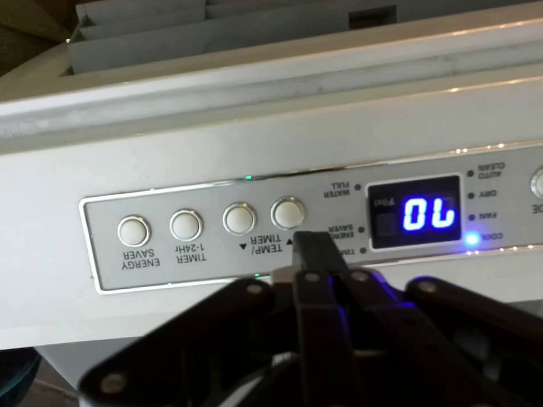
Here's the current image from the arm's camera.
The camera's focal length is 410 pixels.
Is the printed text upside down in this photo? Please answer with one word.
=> Yes
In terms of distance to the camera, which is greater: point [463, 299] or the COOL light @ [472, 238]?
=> COOL light @ [472, 238]
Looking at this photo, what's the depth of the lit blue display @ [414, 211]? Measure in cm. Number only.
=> 19.4
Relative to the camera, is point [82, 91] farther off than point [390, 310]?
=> yep
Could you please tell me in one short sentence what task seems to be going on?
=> The robot seems to be operating the control panel of an appliance, probably to press a button.
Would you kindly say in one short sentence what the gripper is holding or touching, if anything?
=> The gripper isn't visibly holding anything, and its tip is at or very near the panel by the TEMP/TIMER label.
